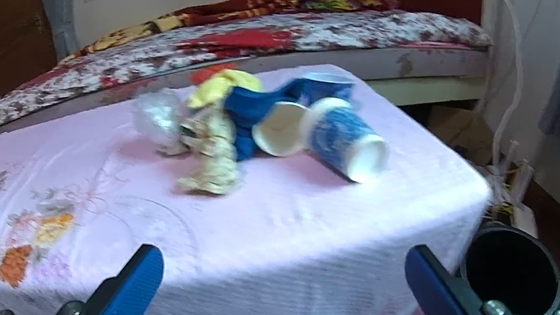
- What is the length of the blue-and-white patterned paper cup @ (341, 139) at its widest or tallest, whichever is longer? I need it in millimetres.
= 108
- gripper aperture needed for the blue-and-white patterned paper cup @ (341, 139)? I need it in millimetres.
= 63
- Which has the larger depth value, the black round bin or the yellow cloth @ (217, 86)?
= black round bin
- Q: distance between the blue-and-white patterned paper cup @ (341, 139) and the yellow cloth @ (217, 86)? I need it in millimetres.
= 175
